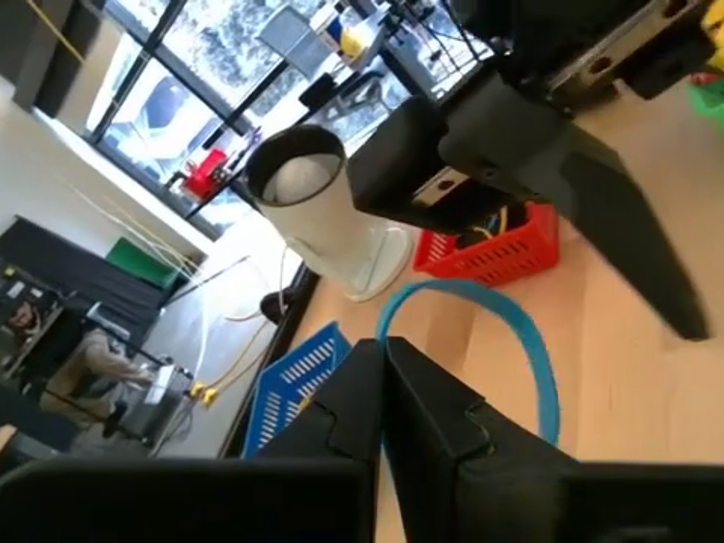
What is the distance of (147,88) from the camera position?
12.817 feet

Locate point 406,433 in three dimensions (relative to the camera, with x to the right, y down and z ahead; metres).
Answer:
(0.007, 0.027, 0.081)

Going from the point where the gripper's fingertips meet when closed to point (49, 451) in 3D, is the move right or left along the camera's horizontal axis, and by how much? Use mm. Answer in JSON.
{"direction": "left", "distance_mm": 1736}

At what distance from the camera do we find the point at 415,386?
0.08m

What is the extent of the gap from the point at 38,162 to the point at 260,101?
2.31 metres

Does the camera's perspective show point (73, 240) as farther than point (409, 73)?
Yes

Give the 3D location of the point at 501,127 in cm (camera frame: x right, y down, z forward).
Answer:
(3.8, -4.0, 13.7)

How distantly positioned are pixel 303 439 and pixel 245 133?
4193mm

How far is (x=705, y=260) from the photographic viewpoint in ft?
1.00

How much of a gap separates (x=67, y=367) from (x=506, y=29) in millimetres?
3718

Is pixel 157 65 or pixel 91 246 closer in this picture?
pixel 157 65

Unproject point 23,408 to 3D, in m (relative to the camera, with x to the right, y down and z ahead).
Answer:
(-2.248, 0.906, 3.074)

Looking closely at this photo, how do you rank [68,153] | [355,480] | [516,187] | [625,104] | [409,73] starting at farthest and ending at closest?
[68,153] → [409,73] → [625,104] → [516,187] → [355,480]

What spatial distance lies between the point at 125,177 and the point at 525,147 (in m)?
5.14

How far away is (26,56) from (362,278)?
179.70 inches

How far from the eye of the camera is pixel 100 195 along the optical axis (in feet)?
15.19

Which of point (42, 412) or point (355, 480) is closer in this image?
point (355, 480)

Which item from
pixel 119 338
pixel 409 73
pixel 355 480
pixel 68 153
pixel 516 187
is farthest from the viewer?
pixel 68 153

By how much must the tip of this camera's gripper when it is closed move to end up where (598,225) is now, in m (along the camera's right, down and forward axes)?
(0.055, -0.032, 0.015)

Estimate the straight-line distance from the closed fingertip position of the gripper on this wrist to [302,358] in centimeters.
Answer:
38.4

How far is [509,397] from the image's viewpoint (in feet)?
1.11

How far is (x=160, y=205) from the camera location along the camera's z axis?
477.7cm

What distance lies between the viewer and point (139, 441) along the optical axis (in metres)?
3.11

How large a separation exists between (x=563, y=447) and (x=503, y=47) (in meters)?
0.23

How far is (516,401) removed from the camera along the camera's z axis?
332 millimetres

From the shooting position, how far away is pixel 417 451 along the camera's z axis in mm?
76

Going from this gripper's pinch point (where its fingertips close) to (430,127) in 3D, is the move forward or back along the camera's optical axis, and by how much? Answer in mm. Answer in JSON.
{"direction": "forward", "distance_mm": 48}
